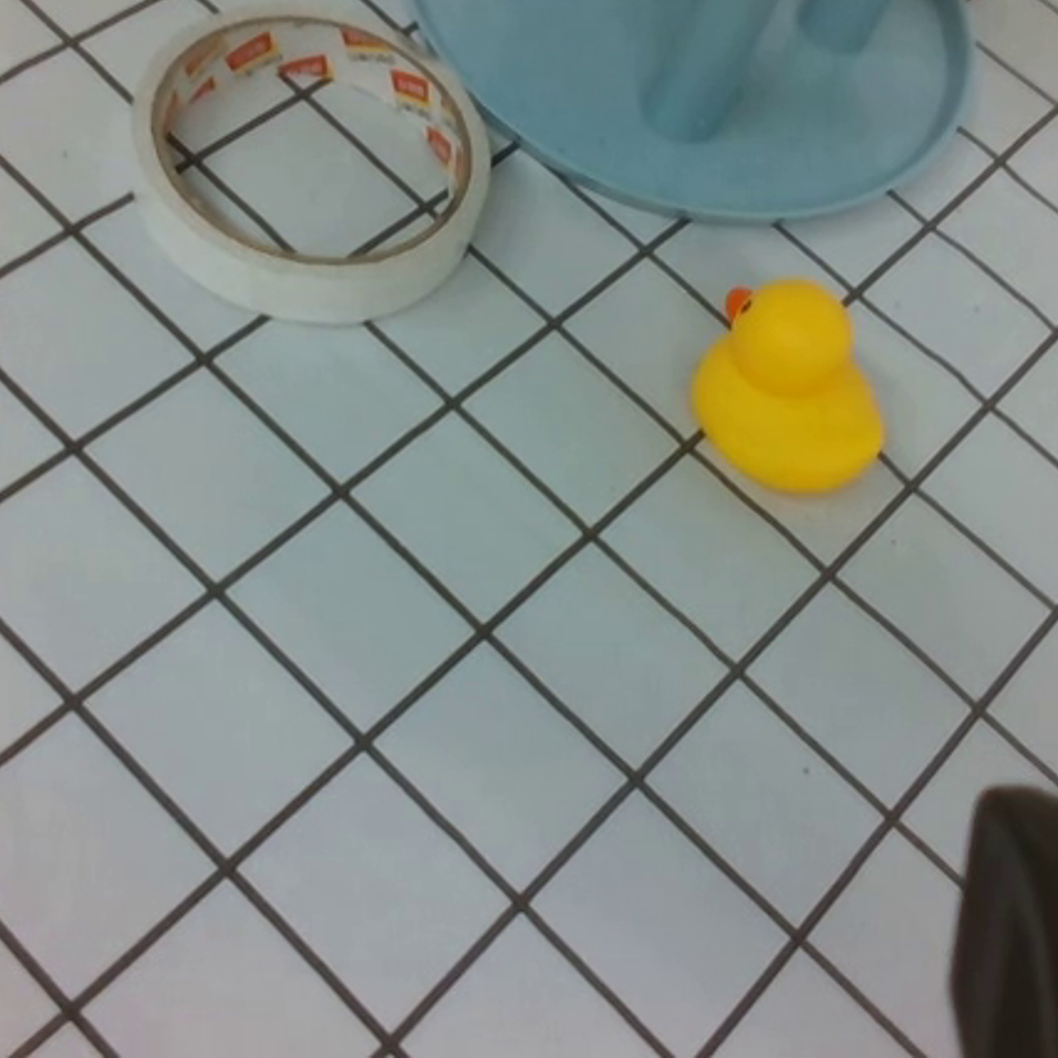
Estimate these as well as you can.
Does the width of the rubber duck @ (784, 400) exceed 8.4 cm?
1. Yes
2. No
2. No
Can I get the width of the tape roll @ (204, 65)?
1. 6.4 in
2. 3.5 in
2. 3.5 in
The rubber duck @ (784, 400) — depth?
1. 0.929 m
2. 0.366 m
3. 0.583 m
2. 0.366 m
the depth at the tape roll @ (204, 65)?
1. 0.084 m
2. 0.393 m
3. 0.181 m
2. 0.393 m
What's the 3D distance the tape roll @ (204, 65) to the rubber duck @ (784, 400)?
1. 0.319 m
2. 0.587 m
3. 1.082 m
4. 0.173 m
4. 0.173 m
